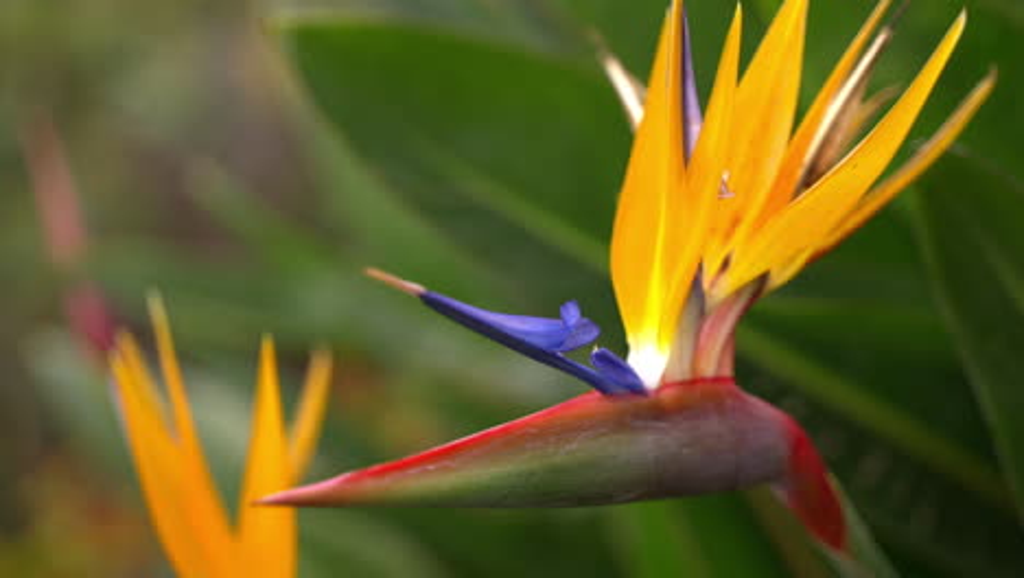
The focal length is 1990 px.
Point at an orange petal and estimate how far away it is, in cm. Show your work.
Position in the image: (841, 180)
Endpoints: (729, 290), (966, 16)
Apparent size = sqrt((966 - 729)^2 + (290 - 16)^2) = 362 px
Physical size ≈ 11.0 cm
Distance from the camera = focal length * physical size / apparent size = 1990 * 11.0 / 362 = 60.5 cm
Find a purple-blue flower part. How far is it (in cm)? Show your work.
Position in the image: (545, 340)
Endpoints: (419, 294), (646, 390)
Apparent size = sqrt((646 - 419)^2 + (390 - 294)^2) = 246 px
Physical size ≈ 7.6 cm
Distance from the camera = focal length * physical size / apparent size = 1990 * 7.6 / 246 = 61.5 cm
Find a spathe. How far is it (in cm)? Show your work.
Position in the image: (607, 458)
Endpoints: (261, 502), (812, 449)
Apparent size = sqrt((812 - 261)^2 + (502 - 449)^2) = 554 px
Physical size ≈ 16.7 cm
Distance from the camera = focal length * physical size / apparent size = 1990 * 16.7 / 554 = 60.0 cm
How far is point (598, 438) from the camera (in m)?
0.598
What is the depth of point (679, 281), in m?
0.626
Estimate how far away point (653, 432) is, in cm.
60.3
